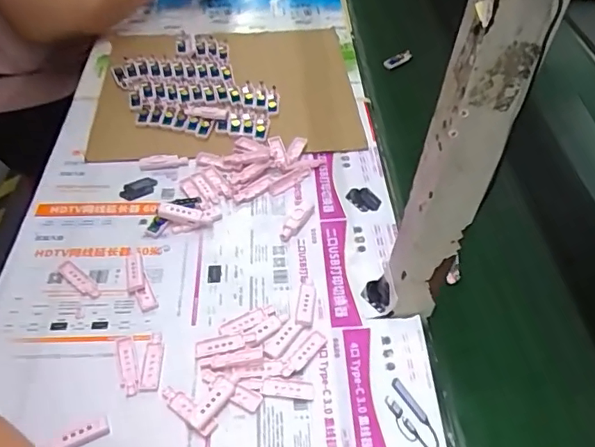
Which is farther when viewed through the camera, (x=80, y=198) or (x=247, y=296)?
(x=80, y=198)

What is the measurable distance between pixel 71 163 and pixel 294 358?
0.367 meters

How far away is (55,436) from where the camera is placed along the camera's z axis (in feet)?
1.376

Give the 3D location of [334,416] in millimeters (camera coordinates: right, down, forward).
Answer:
(31, 159, 443)

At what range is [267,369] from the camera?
0.464m

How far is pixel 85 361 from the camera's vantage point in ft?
1.536

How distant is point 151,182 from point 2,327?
221mm

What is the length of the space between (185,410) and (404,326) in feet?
0.670

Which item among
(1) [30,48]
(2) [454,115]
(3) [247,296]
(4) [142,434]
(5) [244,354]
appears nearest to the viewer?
(2) [454,115]

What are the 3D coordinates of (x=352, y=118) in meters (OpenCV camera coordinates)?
(0.099, -0.190, 0.979)

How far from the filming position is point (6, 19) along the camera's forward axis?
0.823 metres

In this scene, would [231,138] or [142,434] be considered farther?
[231,138]

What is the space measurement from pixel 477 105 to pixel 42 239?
45.3 centimetres

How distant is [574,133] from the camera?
770 mm

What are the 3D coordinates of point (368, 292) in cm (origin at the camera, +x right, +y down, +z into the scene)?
(6.8, 6.7, 51.9)

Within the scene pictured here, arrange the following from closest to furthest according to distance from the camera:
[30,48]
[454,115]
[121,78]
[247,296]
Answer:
[454,115]
[247,296]
[121,78]
[30,48]

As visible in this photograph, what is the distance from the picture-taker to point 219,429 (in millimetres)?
432

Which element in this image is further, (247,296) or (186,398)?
(247,296)

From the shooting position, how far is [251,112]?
0.719 meters

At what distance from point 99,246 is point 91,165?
128mm

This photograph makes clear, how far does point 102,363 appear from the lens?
0.467 metres

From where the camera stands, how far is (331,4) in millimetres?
979

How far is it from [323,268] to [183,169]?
21.7cm
